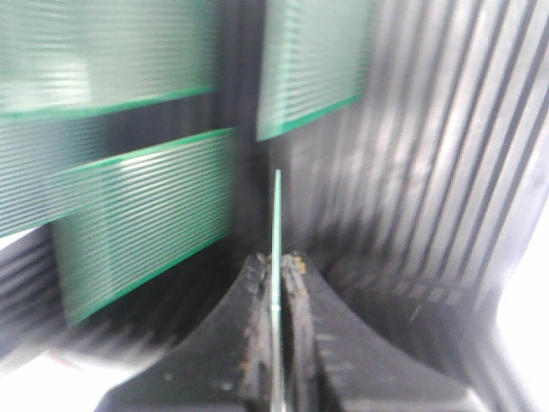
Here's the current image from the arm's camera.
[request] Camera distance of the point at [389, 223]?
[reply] About 223 millimetres.
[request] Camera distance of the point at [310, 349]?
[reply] About 74 millimetres.
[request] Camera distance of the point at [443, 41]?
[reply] About 182 millimetres.
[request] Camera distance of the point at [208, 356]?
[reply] About 66 millimetres.
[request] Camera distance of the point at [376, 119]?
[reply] About 202 millimetres.
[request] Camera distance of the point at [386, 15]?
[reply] About 181 millimetres.
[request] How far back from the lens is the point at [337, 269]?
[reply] It's about 238 millimetres away.
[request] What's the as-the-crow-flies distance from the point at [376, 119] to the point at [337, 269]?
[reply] Estimated: 87 millimetres.
